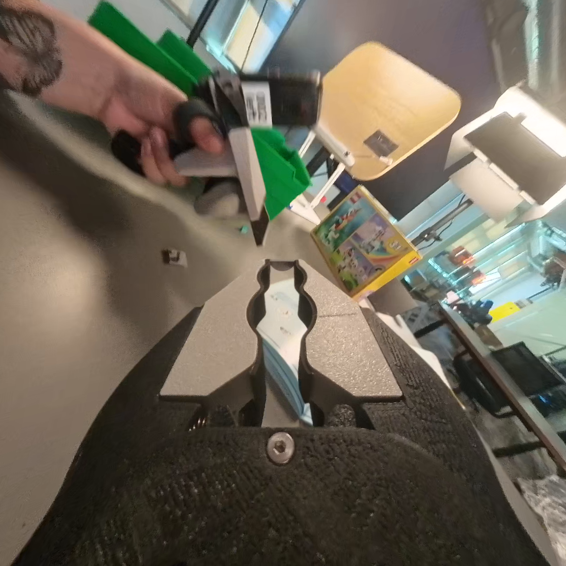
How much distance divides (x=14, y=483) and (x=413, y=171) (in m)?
2.327

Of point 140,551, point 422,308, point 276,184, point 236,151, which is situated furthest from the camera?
point 422,308

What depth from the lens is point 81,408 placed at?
0.383ft

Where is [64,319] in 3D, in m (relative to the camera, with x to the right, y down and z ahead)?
(-0.124, 0.021, 0.135)

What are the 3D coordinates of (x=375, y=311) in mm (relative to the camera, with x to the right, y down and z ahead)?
(206, 64, 531)

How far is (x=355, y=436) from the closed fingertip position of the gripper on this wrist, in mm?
113

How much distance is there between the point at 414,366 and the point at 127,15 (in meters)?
2.978

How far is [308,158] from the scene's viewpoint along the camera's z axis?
8.648ft

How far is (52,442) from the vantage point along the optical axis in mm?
104

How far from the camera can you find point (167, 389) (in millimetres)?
66

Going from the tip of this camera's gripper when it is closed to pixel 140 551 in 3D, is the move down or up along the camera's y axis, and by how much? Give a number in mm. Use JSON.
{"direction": "down", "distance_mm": 56}

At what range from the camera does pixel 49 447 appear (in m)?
0.103

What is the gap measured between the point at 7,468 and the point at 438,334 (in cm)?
580.1

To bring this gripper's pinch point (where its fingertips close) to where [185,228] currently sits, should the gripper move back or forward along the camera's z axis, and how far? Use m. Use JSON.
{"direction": "forward", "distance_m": 0.106}

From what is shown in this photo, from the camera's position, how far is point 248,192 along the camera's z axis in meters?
0.152

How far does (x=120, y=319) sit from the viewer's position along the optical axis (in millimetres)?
155

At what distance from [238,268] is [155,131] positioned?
146mm

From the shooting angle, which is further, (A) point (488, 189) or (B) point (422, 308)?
(B) point (422, 308)

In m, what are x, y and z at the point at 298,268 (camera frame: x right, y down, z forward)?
(0.008, -0.007, 0.123)

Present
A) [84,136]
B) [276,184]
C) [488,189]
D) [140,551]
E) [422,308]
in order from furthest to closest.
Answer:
[422,308]
[488,189]
[276,184]
[84,136]
[140,551]

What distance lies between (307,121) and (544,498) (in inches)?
25.68

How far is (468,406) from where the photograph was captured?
7.512 ft

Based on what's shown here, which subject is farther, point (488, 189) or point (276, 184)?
point (488, 189)

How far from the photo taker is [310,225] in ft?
1.959

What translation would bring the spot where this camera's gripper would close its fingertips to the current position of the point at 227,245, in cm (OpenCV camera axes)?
(-6.9, -3.3, 14.1)

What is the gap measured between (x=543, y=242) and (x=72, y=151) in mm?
7014

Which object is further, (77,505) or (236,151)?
(236,151)
